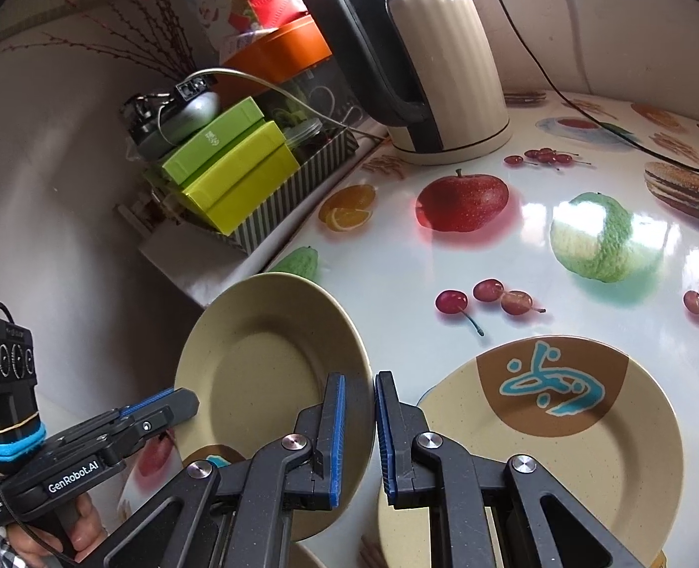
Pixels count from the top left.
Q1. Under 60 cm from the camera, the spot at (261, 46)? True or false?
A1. true

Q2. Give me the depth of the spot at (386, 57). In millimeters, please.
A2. About 213 mm from the camera.

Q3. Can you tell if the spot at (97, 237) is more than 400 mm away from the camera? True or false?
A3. true

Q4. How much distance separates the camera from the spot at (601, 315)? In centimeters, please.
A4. Roughly 13.2 cm from the viewpoint.

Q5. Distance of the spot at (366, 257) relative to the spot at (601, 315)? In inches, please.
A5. 7.1 in

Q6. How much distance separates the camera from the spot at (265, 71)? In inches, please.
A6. I'd estimate 14.1 in.

